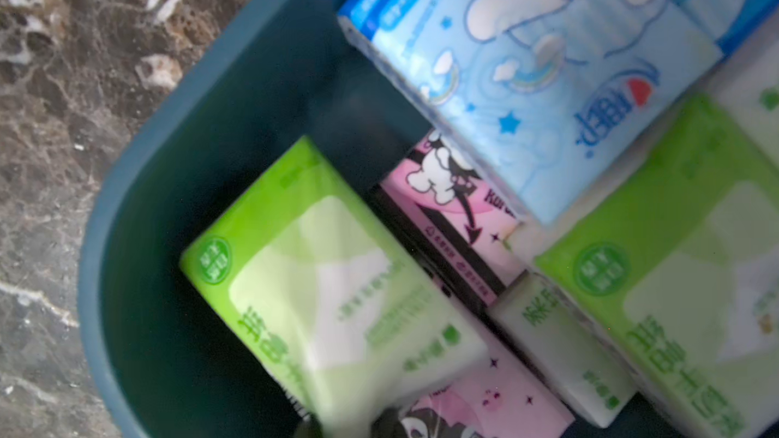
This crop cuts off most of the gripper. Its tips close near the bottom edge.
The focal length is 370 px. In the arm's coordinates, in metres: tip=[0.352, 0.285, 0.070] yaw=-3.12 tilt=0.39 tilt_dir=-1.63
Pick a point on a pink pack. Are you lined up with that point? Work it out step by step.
Pink pack: at (435, 187)
Where the gripper would land: (342, 345)
Offset right in the picture ~ 0.028 m
Offset up in the picture ~ 0.060 m
Picture right, in the arm's axes = (cos(yaw), sin(yaw)) = (cos(-3.12), sin(-3.12)) = (-1.000, -0.022)
Picture up, in the arm's axes = (-sin(yaw), cos(yaw)) = (0.022, -1.000)
Move = offset right * picture right + offset up * picture up = 0.028 * (-1.000, -0.022) + 0.060 * (0.022, -1.000) = (-0.027, -0.061) m
Target = tip + move = (0.352, 0.285) + (-0.027, -0.061) = (0.325, 0.224) m
Distance to move = sqrt((-0.027)**2 + (-0.061)**2) = 0.067 m
Lined up (within 0.02 m)? 0.067 >= 0.02, so no
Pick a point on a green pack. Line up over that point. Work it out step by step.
Green pack: at (726, 296)
Where the gripper would land: (342, 345)
Offset right in the picture ~ 0.087 m
Offset up in the picture ~ 0.036 m
Picture right, in the arm's axes = (cos(yaw), sin(yaw)) = (cos(-3.12), sin(-3.12)) = (-1.000, -0.022)
Picture up, in the arm's axes = (-sin(yaw), cos(yaw)) = (0.022, -1.000)
Move = offset right * picture right + offset up * picture up = 0.087 * (-1.000, -0.022) + 0.036 * (0.022, -1.000) = (-0.086, -0.038) m
Target = tip + move = (0.352, 0.285) + (-0.086, -0.038) = (0.266, 0.247) m
Distance to move = sqrt((-0.086)**2 + (-0.038)**2) = 0.094 m
Lined up already (within 0.02 m)? 0.094 >= 0.02, so no
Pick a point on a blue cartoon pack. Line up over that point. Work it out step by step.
Blue cartoon pack: at (515, 23)
Where the gripper would land: (342, 345)
Offset right in the picture ~ 0.037 m
Offset up in the picture ~ 0.093 m
Picture right, in the arm's axes = (cos(yaw), sin(yaw)) = (cos(-3.12), sin(-3.12)) = (-1.000, -0.022)
Picture up, in the arm's axes = (-sin(yaw), cos(yaw)) = (0.022, -1.000)
Move = offset right * picture right + offset up * picture up = 0.037 * (-1.000, -0.022) + 0.093 * (0.022, -1.000) = (-0.035, -0.094) m
Target = tip + move = (0.352, 0.285) + (-0.035, -0.094) = (0.317, 0.191) m
Distance to move = sqrt((-0.035)**2 + (-0.094)**2) = 0.100 m
Lined up already (within 0.02 m)? 0.100 >= 0.02, so no
